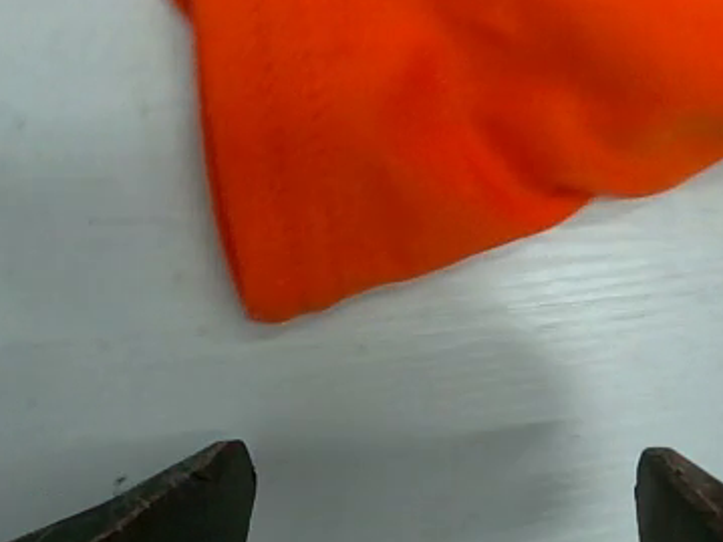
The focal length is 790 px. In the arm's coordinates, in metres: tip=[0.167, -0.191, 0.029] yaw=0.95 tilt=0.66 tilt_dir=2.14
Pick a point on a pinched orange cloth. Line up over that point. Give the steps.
Pinched orange cloth: pixel (440, 63)
Spot straight below the gripper: (421, 435)
Gap right in the image: about 0.002 m
Gap up in the image: about 0.071 m
Image right, in the arm's axes = (cos(yaw), sin(yaw)) = (cos(0.95), sin(0.95)) = (0.582, 0.813)
Image up, in the arm's axes = (-sin(yaw), cos(yaw)) = (-0.813, 0.582)
Move = gap right * image right + gap up * image up = 0.002 * (0.582, 0.813) + 0.071 * (-0.813, 0.582) = (-0.057, 0.043) m
New position = tip + move = (0.167, -0.191) + (-0.057, 0.043) = (0.110, -0.148) m
Length of the move = sqrt((-0.057)^2 + 0.043^2) = 0.071 m
Lined up to begin with (within 0.02 m)? 0.071 >= 0.02, so no
